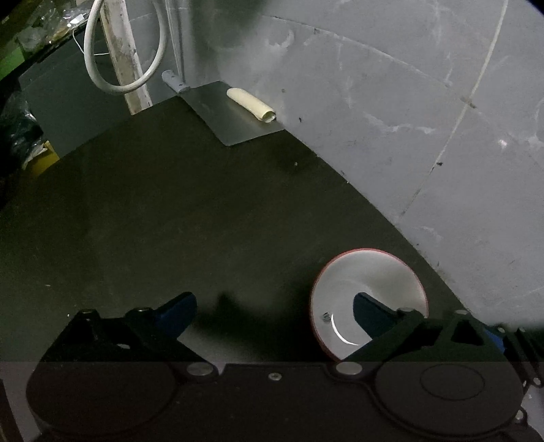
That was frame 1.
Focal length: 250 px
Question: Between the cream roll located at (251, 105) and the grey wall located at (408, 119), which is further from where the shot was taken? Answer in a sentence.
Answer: Between the grey wall located at (408, 119) and the cream roll located at (251, 105), the greater distance from the camera belongs to the cream roll.

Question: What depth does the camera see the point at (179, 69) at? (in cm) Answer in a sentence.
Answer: Along the camera's viewing axis, the point at (179, 69) is 50.0 cm out.

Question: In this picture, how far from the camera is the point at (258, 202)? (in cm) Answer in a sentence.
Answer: From the viewpoint of this photo, the point at (258, 202) is 24.4 cm away.

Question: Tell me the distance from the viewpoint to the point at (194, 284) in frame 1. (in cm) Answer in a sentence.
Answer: The camera sees the point at (194, 284) in frame 1 at a depth of 19.8 cm.

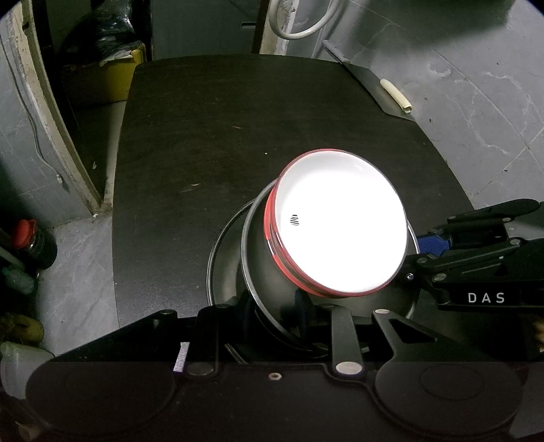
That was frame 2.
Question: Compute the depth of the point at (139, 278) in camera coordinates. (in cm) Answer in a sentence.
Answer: The distance between the lens and the point at (139, 278) is 18.4 cm.

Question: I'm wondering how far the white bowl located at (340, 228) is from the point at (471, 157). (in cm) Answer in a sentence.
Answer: From the point at (471, 157) to the white bowl located at (340, 228) it is 36.1 cm.

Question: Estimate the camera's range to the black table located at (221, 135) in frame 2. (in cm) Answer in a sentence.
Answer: The depth at the black table located at (221, 135) in frame 2 is 27.3 cm.

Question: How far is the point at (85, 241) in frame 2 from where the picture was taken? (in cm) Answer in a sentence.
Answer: The point at (85, 241) in frame 2 appears at a camera distance of 87.9 cm.

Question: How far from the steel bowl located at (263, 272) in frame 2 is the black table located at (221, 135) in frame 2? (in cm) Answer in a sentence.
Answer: Measured point to point, the black table located at (221, 135) in frame 2 and the steel bowl located at (263, 272) in frame 2 are 19.8 cm apart.

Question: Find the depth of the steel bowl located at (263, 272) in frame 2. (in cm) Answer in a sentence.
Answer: Seen from the camera, the steel bowl located at (263, 272) in frame 2 lies at a depth of 13.7 cm.

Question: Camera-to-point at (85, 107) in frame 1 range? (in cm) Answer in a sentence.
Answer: Looking through the camera, the point at (85, 107) in frame 1 is about 66.6 cm away.

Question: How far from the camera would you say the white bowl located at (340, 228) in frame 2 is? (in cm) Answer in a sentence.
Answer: In camera coordinates, the white bowl located at (340, 228) in frame 2 has a depth of 14.6 cm.

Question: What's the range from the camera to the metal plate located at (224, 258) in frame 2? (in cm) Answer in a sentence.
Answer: Looking through the camera, the metal plate located at (224, 258) in frame 2 is about 18.7 cm away.

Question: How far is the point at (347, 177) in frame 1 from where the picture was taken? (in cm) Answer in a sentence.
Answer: The estimated depth of the point at (347, 177) in frame 1 from the camera is 26.5 cm.

